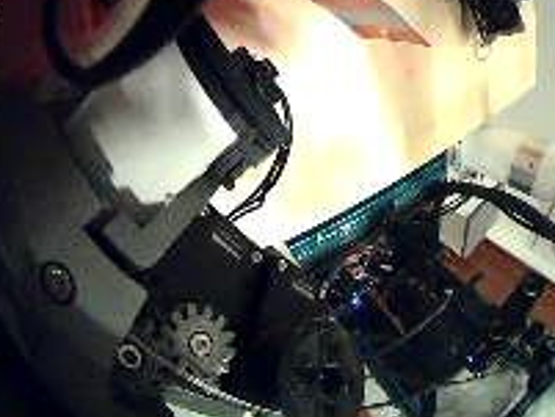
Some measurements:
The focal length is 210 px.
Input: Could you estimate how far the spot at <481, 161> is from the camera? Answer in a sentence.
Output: From the viewpoint of this photo, the spot at <481, 161> is 23.8 centimeters away.
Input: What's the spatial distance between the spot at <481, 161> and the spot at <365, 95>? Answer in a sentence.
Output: A string stretched from the spot at <481, 161> to the spot at <365, 95> would measure 27.5 centimeters.
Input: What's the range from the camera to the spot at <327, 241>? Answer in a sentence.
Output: The camera is separated from the spot at <327, 241> by 32.7 centimeters.
